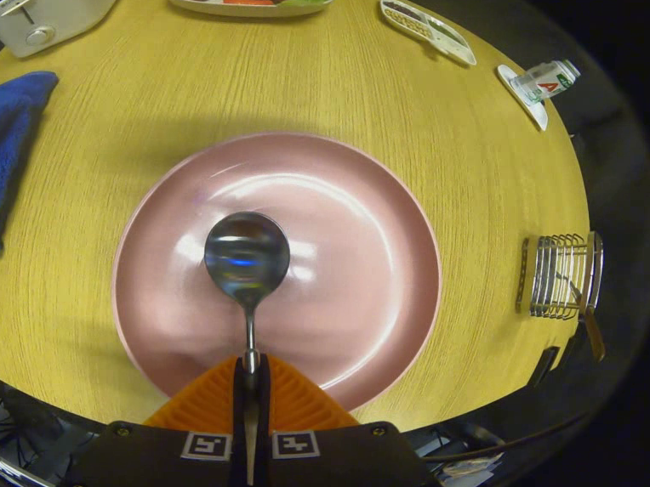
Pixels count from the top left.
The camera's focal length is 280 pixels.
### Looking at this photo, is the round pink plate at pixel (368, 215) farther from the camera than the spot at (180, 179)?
Yes

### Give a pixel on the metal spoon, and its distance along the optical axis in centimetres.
(247, 262), 13 centimeters

